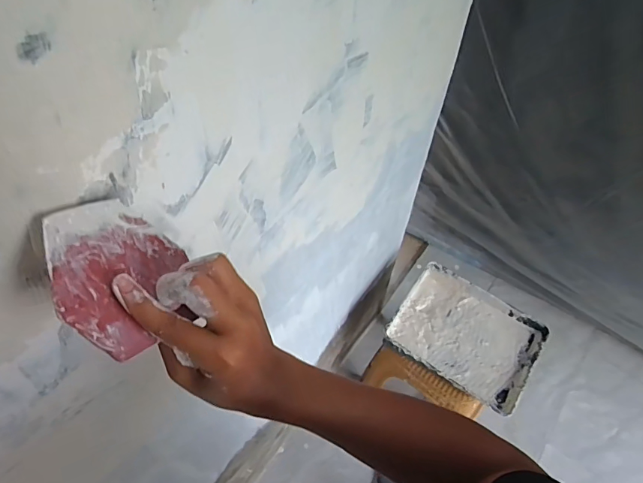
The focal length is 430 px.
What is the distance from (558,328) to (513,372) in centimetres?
77.6

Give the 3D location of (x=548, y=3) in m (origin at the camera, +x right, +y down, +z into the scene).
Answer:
(0.412, -0.429, 0.846)

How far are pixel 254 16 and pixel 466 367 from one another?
3.223ft

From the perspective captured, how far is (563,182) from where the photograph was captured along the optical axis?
43.18 inches

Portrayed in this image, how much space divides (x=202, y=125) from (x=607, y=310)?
1.464m

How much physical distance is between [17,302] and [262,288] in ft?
1.160

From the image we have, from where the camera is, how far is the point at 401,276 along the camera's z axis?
1.832 metres

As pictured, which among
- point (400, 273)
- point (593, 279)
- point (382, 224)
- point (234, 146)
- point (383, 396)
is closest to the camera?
point (383, 396)

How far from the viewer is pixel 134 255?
0.979 ft

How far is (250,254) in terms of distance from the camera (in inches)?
21.41

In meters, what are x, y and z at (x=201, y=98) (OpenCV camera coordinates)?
(-0.095, -0.111, 0.351)

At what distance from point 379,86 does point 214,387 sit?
1.557 feet

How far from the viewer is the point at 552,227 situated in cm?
124.2

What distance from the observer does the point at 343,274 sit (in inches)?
37.88

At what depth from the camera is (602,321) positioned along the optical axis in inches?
58.05

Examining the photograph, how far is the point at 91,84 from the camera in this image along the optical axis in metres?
0.268

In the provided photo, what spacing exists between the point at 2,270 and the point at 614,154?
1.060 metres

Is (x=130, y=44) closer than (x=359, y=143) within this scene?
Yes

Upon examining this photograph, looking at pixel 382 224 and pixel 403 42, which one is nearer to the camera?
pixel 403 42

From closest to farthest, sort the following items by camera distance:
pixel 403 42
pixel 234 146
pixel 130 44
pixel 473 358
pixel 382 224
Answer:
pixel 130 44 → pixel 234 146 → pixel 403 42 → pixel 382 224 → pixel 473 358

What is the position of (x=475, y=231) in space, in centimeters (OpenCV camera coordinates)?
(52.9, -2.6, 152.7)

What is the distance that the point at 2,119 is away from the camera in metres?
0.233
